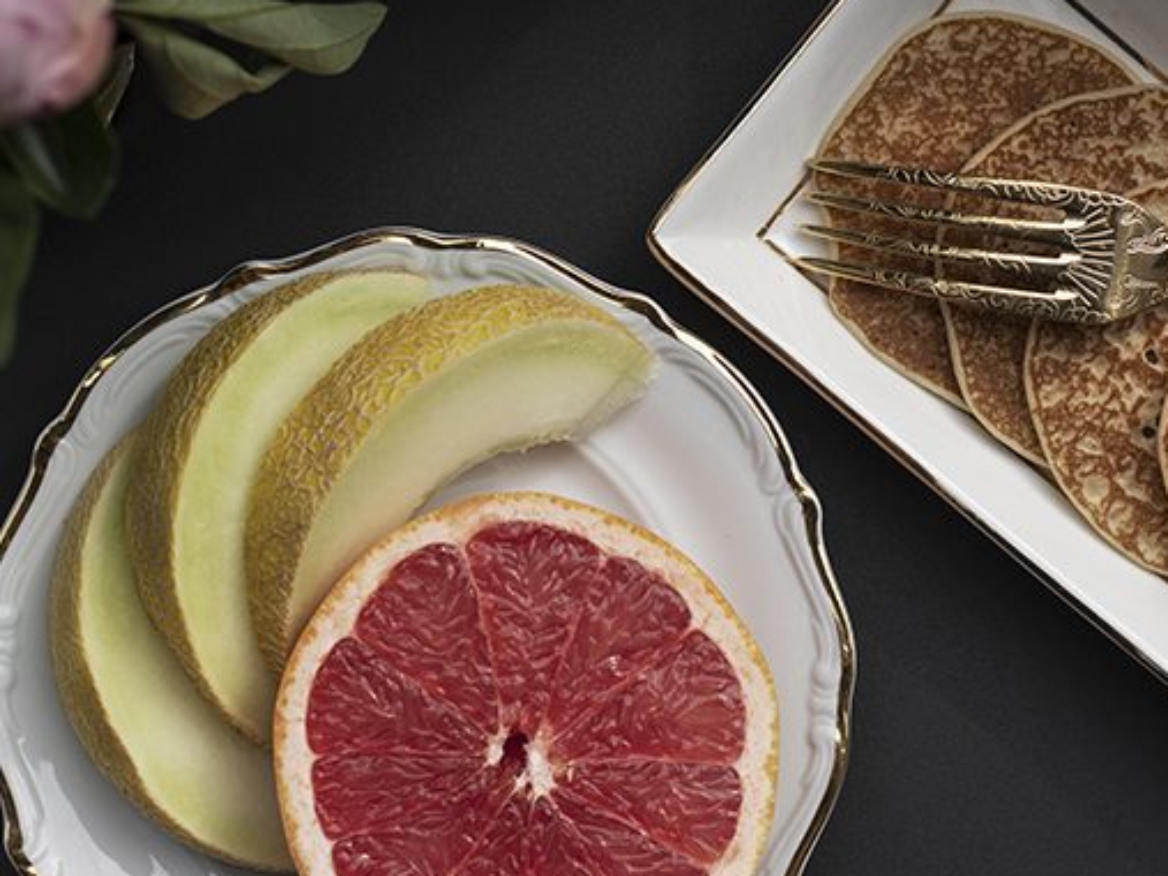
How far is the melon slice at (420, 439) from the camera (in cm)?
68.5
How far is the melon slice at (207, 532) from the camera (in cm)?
68.9
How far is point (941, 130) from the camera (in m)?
0.744
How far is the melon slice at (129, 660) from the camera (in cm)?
69.9
